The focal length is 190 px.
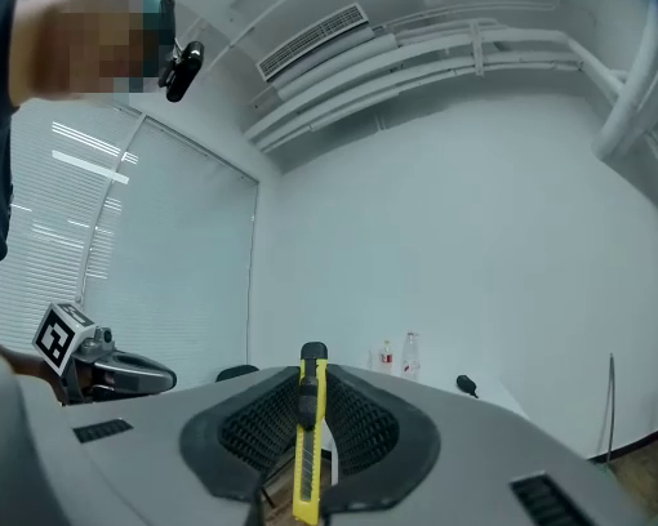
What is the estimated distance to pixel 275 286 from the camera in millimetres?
1709

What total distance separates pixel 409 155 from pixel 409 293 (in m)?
1.04

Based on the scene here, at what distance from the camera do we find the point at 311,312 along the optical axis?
1476 mm

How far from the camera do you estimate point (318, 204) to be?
1.68 metres

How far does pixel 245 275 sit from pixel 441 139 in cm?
186.3

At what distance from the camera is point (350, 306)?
1.34m

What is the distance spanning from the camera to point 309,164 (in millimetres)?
1841

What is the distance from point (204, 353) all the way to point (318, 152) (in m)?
2.01

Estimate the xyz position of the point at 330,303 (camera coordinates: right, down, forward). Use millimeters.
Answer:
(16, 300, 1418)

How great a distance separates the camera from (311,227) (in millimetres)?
1651

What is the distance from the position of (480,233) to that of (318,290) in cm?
117.9

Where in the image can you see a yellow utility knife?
(307,440)

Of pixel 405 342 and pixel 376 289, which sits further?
pixel 376 289

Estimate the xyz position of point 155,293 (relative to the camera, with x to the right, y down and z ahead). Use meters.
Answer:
(-1.008, 0.170, 0.888)

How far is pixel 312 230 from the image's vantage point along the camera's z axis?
1642 mm

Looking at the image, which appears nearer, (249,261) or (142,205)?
(142,205)

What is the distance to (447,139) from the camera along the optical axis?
122.1 centimetres

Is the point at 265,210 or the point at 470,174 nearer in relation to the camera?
the point at 470,174
